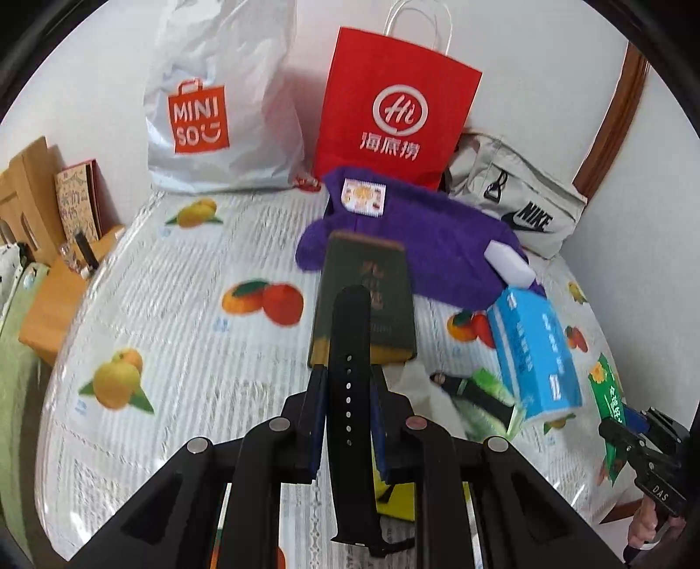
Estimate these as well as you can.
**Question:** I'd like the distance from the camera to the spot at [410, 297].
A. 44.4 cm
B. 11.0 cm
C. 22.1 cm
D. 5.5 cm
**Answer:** C. 22.1 cm

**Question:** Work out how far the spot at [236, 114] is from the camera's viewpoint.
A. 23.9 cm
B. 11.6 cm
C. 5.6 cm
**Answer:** A. 23.9 cm

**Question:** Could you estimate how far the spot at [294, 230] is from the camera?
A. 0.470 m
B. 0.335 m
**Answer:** B. 0.335 m

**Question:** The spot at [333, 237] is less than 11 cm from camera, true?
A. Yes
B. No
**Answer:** B. No

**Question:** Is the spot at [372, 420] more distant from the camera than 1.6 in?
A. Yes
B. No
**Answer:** A. Yes

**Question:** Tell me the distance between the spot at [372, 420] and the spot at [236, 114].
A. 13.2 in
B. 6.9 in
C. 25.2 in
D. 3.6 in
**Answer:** A. 13.2 in

